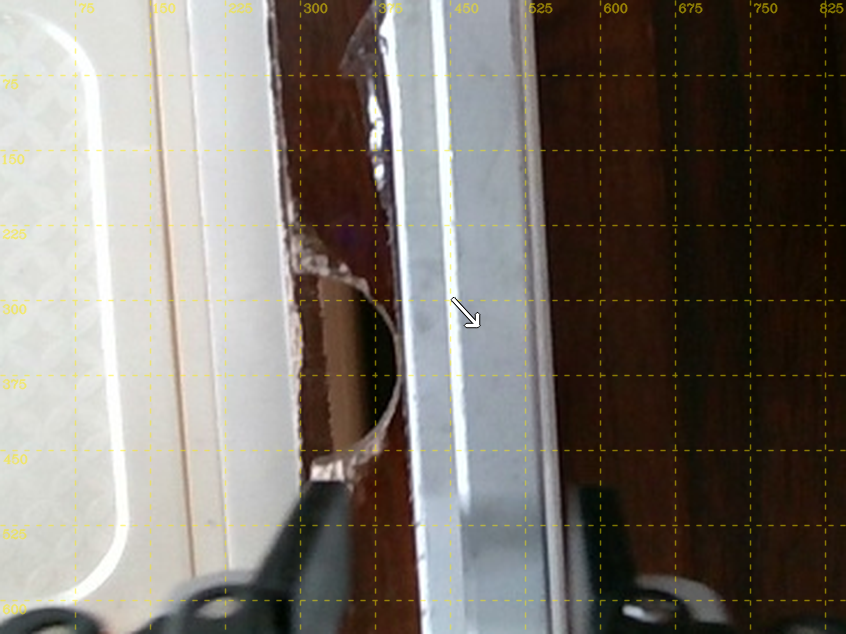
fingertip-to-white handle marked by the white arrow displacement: 0.006m to the right / 0.031m up / 0.003m back
